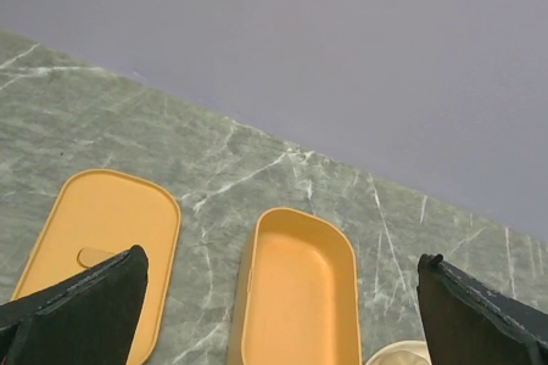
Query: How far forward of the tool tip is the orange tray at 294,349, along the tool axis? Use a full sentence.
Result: The remaining forward travel before the fingers are even with the orange tray at 294,349 is 0.084m.
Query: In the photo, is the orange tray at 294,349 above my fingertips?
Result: No.
